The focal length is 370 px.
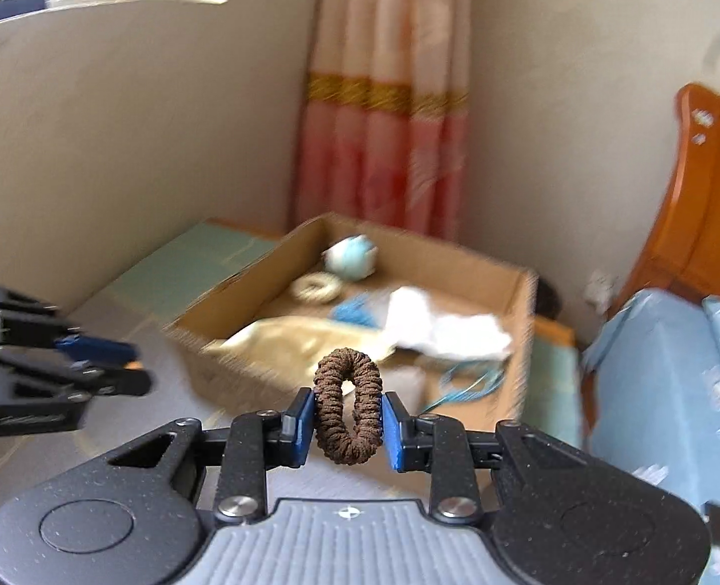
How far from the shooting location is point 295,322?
0.32 m

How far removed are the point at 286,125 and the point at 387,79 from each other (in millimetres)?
227

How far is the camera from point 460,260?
1.320ft

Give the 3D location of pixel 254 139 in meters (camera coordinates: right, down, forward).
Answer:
(-0.194, -0.288, 0.632)

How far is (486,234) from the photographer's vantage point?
1138 mm

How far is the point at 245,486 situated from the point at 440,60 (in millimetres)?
795

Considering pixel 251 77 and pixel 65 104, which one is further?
pixel 251 77

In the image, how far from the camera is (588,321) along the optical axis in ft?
3.71

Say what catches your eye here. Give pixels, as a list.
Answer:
- brown hair scrunchie (348, 412)

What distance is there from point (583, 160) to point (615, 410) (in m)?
0.69

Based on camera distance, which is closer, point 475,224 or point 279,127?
point 279,127

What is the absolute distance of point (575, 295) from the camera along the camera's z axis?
1.11 meters

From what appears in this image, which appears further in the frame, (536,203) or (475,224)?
(475,224)

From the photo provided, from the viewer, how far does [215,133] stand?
53.1 cm

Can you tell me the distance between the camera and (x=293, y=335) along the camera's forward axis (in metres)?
0.31

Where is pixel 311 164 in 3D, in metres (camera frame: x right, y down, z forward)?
(-0.105, -0.284, 0.781)

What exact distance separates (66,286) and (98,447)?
0.765ft

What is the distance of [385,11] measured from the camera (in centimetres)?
57.0
